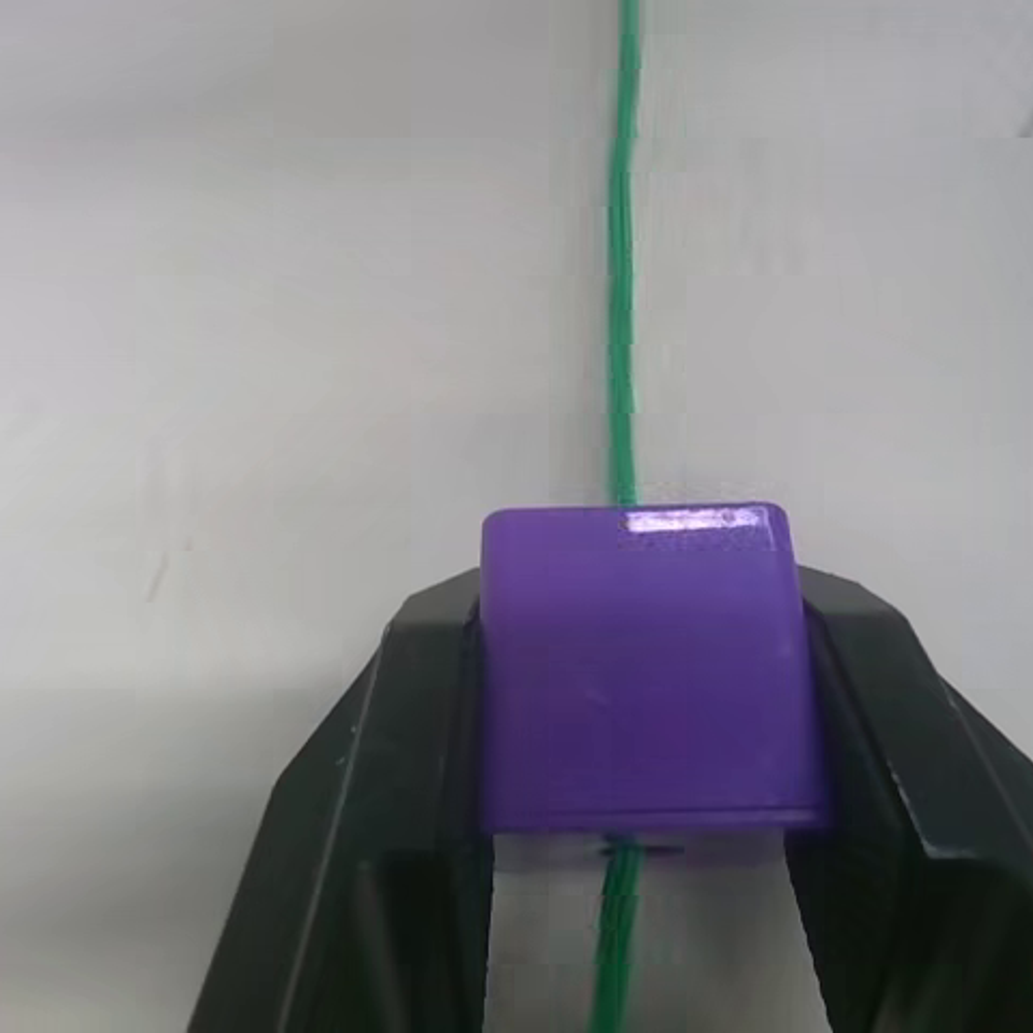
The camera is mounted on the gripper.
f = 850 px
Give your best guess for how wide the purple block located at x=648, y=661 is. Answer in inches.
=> 1.1 in.
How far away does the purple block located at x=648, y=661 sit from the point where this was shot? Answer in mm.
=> 72 mm.
